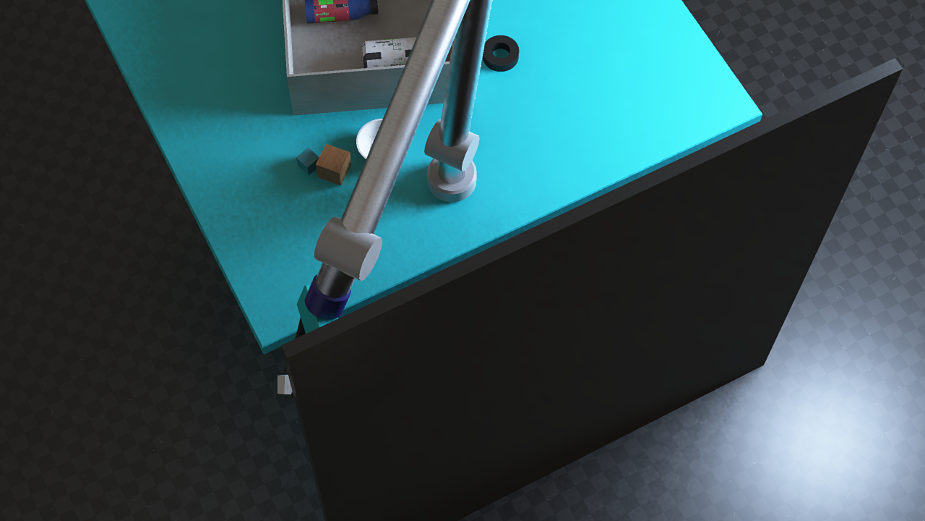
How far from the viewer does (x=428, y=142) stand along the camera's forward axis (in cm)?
246.5

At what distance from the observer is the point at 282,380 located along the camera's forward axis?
2.199m

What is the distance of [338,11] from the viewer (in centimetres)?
269.6

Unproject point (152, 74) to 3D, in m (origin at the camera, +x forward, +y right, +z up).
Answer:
(2.684, -0.536, 0.321)

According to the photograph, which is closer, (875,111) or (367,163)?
(367,163)

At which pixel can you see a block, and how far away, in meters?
[307, 161], 2.578 meters

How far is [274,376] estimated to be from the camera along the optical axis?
3162 mm

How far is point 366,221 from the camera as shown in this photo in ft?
6.627

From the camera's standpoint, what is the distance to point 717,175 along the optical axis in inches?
86.32

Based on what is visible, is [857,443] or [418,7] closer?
[418,7]

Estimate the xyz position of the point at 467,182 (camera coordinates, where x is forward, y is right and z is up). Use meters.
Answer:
(2.553, 0.009, 0.128)

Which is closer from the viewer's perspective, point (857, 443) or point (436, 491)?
point (436, 491)

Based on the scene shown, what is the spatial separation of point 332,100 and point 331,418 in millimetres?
620

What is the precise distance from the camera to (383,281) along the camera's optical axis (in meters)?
2.511

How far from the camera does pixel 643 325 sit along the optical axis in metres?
2.588

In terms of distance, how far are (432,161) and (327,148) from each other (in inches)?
6.87

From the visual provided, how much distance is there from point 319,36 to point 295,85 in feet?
0.602

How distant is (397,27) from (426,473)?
2.557 ft

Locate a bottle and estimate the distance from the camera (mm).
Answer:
(338, 10), 2696 mm
